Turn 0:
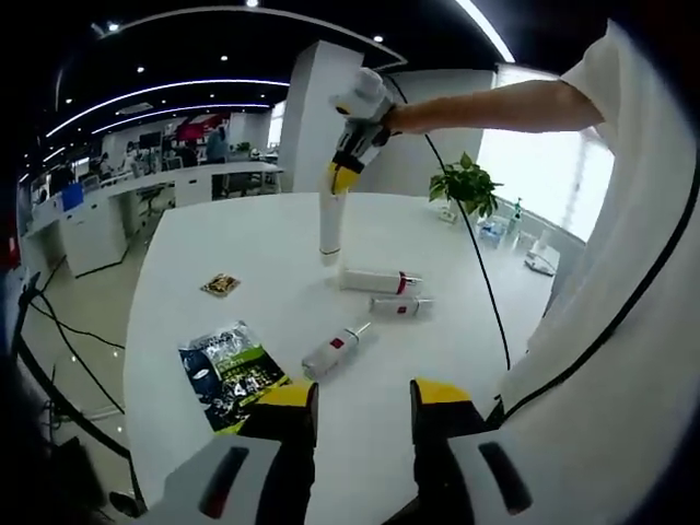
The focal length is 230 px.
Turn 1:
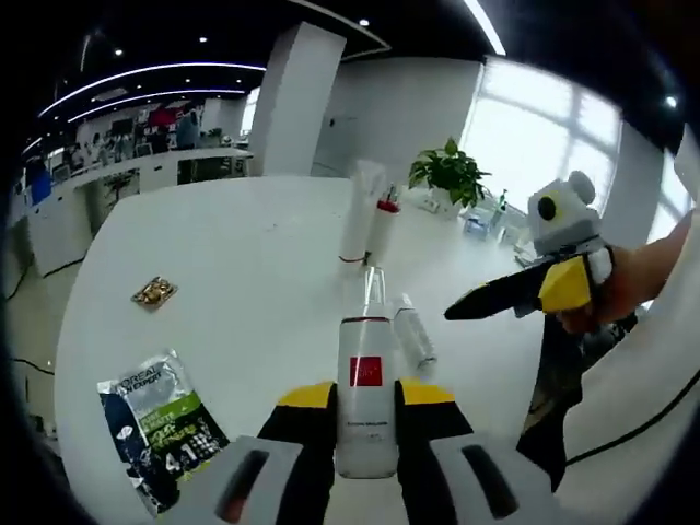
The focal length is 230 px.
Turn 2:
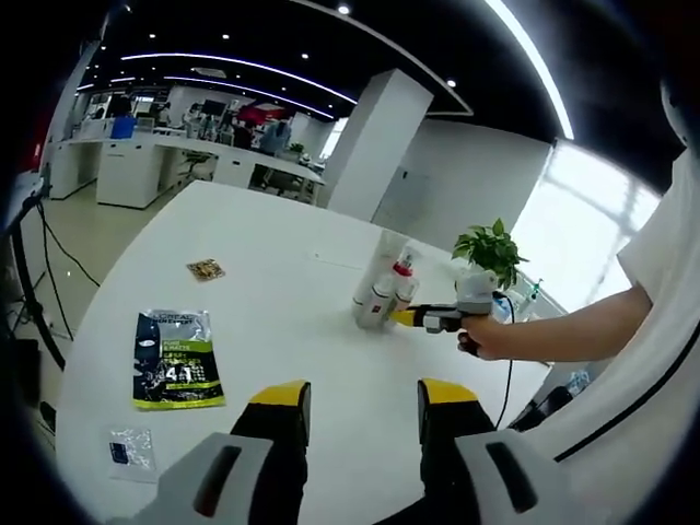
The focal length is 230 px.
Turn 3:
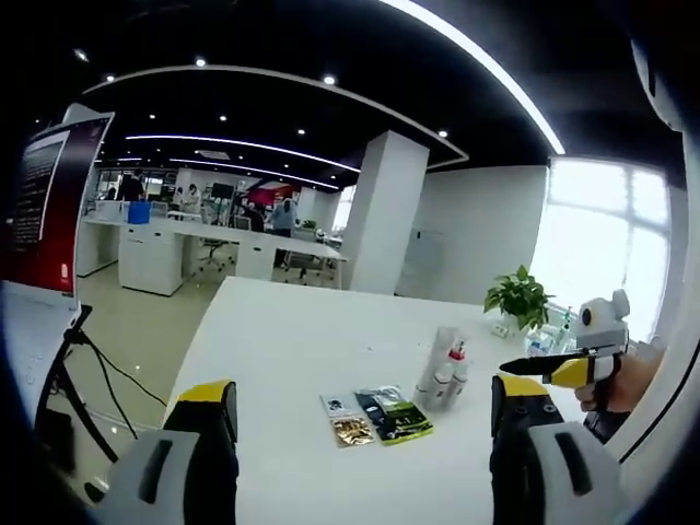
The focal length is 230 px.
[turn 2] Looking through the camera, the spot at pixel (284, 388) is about 9.4 cm away.
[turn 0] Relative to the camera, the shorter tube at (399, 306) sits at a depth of 40.0 cm.
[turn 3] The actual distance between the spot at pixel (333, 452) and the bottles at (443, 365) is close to 26.7 cm.
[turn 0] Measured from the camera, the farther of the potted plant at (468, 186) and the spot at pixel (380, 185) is the spot at pixel (380, 185).
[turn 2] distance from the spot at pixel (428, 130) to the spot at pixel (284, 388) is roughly 416.7 cm
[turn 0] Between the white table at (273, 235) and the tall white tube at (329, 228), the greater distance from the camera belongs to the white table.
